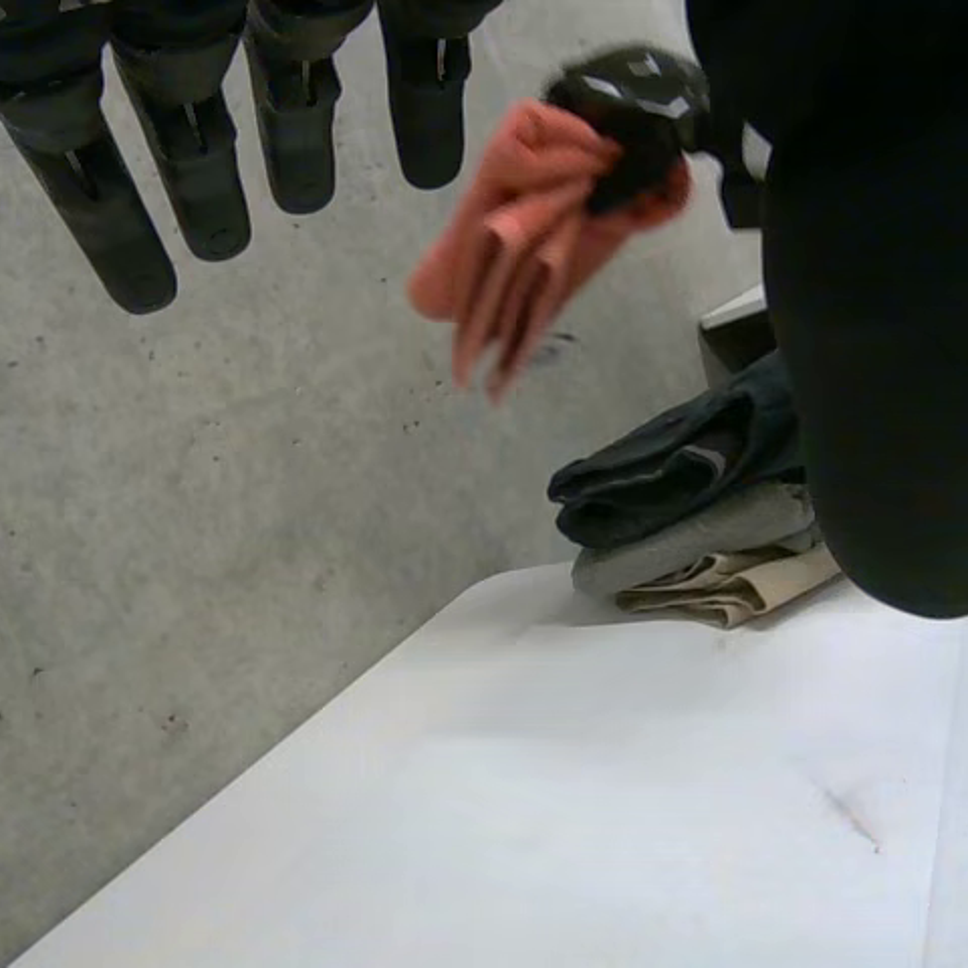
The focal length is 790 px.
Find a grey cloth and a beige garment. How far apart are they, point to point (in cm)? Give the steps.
Grey cloth: at (763, 515), depth ≈ 55.8 cm
Beige garment: at (722, 589), depth ≈ 59.4 cm
Gap across the image ≈ 6.0 cm
Depth gap = 59.4 − 55.8 = 3.6 cm
Distance = √(gap across the image² + depth gap²) = √(6.0² + 3.6²) = 7.0 cm
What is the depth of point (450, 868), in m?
0.443
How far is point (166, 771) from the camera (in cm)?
64.9
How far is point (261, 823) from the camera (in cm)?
58.8
